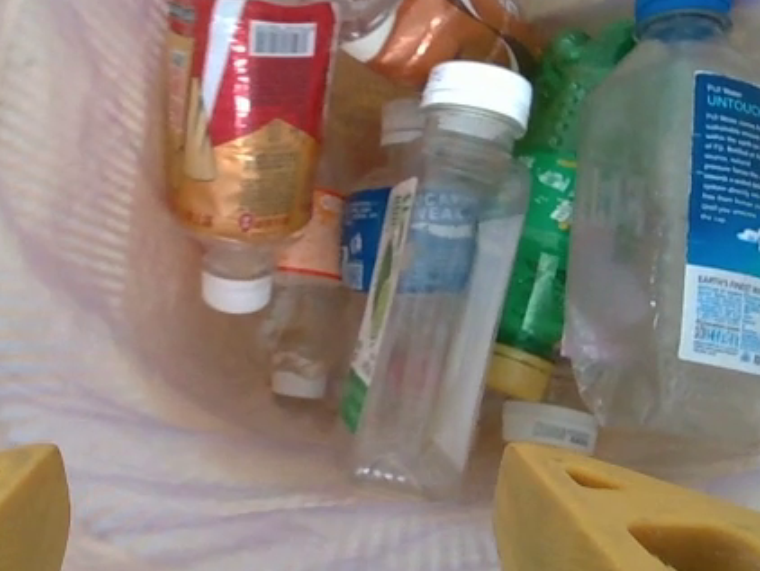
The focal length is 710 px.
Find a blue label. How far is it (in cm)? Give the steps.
Position in the image: (362, 217)
Edges: (349, 287), (369, 190)
Apparent size = √((369 - 349)² + (287 - 190)²) = 99 px
Actual size ≈ 4.6 cm
Distance = focal length · actual size / apparent size = 710 · 4.6 / 99 = 33.0 cm
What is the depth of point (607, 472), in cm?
8.1
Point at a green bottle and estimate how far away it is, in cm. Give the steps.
Position in the image: (579, 58)
Edges: (502, 390), (590, 36)
Apparent size = √((590 - 502)² + (390 - 36)²) = 365 px
Actual size ≈ 15.3 cm
Distance = focal length · actual size / apparent size = 710 · 15.3 / 365 = 29.8 cm
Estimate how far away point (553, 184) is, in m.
0.274
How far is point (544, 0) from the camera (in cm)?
30.3
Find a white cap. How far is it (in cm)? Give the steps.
Position in the image: (231, 296)
Edges: (202, 291), (269, 296)
Apparent size = √((269 - 202)² + (296 - 291)²) = 67 px
Actual size ≈ 2.8 cm
Distance = focal length · actual size / apparent size = 710 · 2.8 / 67 = 29.7 cm
